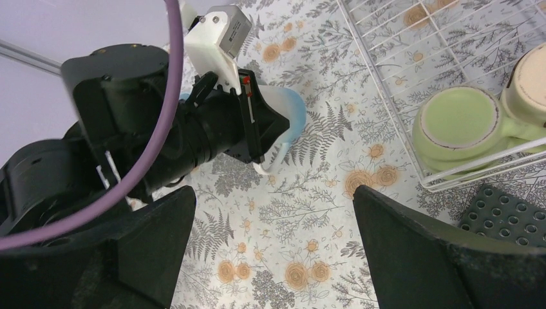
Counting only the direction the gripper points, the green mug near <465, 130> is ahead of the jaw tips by 7.8 centimeters.
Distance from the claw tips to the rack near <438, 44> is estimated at 37.3 centimeters.
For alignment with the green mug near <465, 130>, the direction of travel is right.
